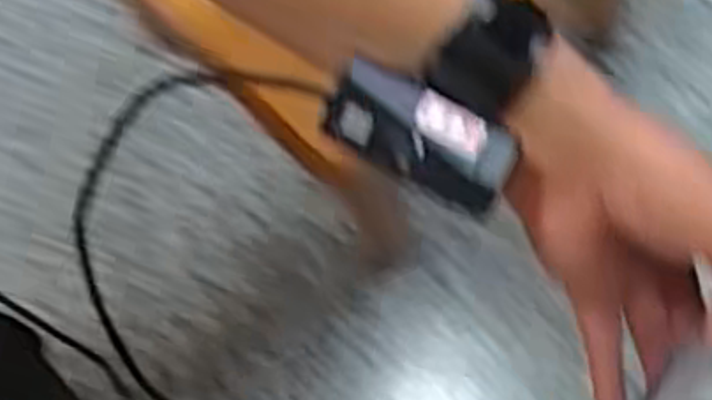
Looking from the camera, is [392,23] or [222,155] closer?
[392,23]

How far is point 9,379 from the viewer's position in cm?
52.3

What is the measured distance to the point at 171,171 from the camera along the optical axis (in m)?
1.01

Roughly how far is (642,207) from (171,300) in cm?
57.8

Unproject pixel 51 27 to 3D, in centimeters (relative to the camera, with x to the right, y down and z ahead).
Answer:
(-24.6, -14.2, 104.7)

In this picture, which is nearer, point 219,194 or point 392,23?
point 392,23

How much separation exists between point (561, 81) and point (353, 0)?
8.5 cm

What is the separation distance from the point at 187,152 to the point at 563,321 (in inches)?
13.10

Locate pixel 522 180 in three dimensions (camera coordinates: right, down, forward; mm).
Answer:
(65, -8, 468)

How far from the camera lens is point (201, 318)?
3.212 feet

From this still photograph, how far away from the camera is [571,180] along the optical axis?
0.48m

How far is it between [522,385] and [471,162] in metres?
0.53

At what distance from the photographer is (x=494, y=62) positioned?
46.3cm

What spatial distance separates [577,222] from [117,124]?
24.20 inches

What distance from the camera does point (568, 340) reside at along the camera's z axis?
92.2cm

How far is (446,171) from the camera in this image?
0.43 m

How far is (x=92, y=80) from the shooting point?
3.386 feet

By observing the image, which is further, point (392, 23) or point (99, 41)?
point (99, 41)

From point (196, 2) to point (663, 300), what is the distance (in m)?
0.33

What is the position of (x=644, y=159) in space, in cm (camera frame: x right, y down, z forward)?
(11.4, -1.6, 46.9)

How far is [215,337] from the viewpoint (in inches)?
38.40
